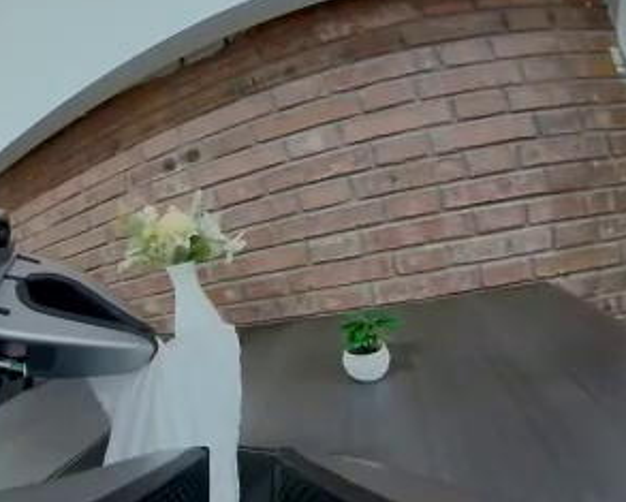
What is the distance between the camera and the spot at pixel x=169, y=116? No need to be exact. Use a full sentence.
The z-distance from the camera to the spot at pixel x=169, y=116 is 28in.
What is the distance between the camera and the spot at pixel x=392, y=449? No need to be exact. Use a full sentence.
The z-distance from the camera to the spot at pixel x=392, y=449 is 11in.
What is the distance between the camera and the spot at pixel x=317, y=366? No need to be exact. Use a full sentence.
The z-distance from the camera to the spot at pixel x=317, y=366 is 20in.
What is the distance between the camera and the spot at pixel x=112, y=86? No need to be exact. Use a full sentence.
The z-distance from the camera to the spot at pixel x=112, y=86 is 25in.
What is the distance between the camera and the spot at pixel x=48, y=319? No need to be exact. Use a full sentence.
The z-distance from the camera to the spot at pixel x=48, y=319 is 5in.
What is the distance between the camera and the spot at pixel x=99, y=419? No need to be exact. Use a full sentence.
The z-distance from the camera to the spot at pixel x=99, y=419 is 16in.
